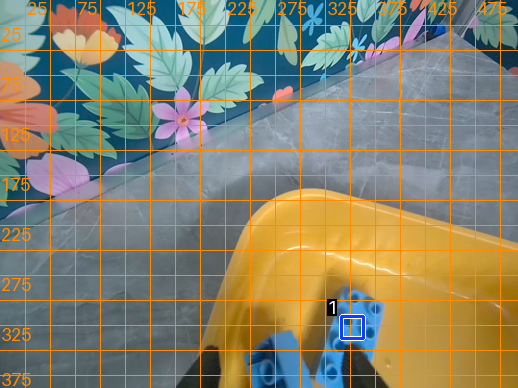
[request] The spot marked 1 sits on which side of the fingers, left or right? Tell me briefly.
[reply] Right, as far as I can tell.
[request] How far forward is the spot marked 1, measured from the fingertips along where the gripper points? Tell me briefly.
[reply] Something like 0.055 m.
